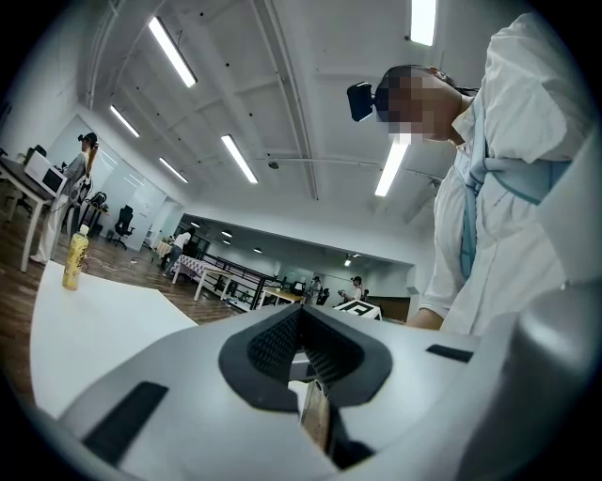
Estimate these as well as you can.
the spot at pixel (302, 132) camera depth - 2.01m
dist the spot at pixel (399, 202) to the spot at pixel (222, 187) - 5.43m
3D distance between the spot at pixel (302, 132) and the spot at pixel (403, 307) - 4.27m
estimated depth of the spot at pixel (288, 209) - 3.73m
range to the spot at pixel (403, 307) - 2.80m
